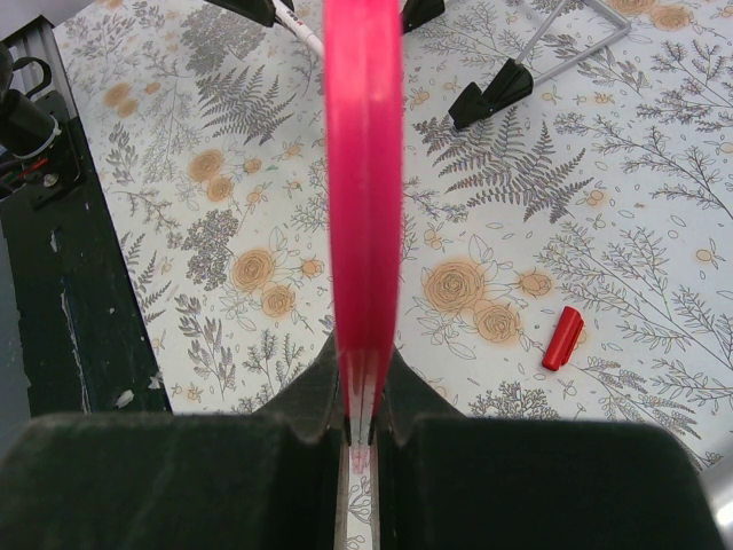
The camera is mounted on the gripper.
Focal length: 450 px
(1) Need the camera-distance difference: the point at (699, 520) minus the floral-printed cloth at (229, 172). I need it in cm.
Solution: -41.3
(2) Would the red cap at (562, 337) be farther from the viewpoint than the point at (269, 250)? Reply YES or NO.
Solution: NO
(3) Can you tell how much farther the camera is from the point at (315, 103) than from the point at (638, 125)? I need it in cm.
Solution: 10.8
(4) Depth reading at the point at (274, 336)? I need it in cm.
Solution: 35.2
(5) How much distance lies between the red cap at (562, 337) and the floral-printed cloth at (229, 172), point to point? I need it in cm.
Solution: 33.6
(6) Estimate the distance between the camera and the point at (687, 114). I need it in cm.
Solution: 33.5
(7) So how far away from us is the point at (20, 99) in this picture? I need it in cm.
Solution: 50.2
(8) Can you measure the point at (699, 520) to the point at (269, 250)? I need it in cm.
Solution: 37.7
